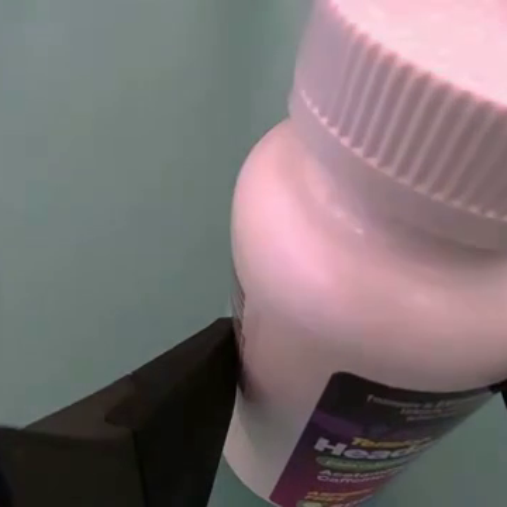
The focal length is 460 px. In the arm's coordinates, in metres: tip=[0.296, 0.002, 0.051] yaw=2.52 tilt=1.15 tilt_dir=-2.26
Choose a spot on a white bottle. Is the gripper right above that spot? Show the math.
White bottle: pixel (403, 282)
Going straight down, the gripper lands at: (364, 333)
Gap right in the image ≈ -0.005 m (as if seen from straight overhead; perspective puts the point's pixel right of the landing spot)
Gap up in the image ≈ -0.023 m (as if seen from straight overhead; perspective puts the point's pixel above the landing spot)
Image right, in the arm's axes = (cos(yaw), sin(yaw)) = (cos(2.52), sin(2.52)) = (-0.813, 0.582)
Image up, in the arm's axes = (-sin(yaw), cos(yaw)) = (-0.582, -0.813)
Move = gap right × image right + gap up × image up = -0.005 × (-0.813, 0.582) + (-0.023) × (-0.582, -0.813) = (0.017, 0.016) m
Goal = tip + move = (0.296, 0.002) + (0.017, 0.016) = (0.313, 0.018) m
Distance to move = √(0.017² + 0.016²) = 0.023 m
Lined up (within 0.02 m)? 0.023 ≥ 0.02, so no
